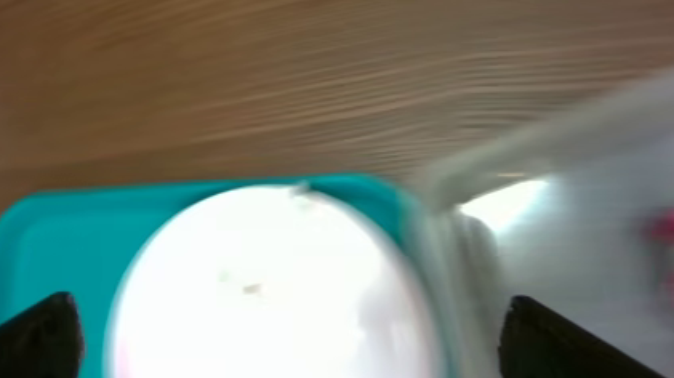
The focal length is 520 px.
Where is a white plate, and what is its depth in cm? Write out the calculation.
Position in the image: (269, 325)
Edges: (114, 304), (426, 304)
Apparent size = 426 - 114 = 312 px
Physical size ≈ 17.7 cm
Distance from the camera = focal length × physical size / apparent size = 520 × 17.7 / 312 = 29.5 cm
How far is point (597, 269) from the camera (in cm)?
25.3
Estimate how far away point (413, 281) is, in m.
0.265
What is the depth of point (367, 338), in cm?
27.4
